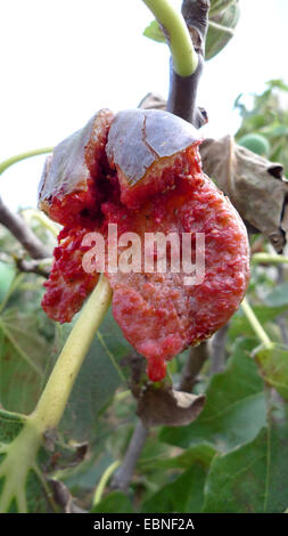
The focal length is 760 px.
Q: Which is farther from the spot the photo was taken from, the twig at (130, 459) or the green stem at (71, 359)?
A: the twig
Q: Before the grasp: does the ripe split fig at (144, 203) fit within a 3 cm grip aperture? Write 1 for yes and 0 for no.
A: 0
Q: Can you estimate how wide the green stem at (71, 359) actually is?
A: 0.5 cm
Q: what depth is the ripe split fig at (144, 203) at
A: 19.1 cm
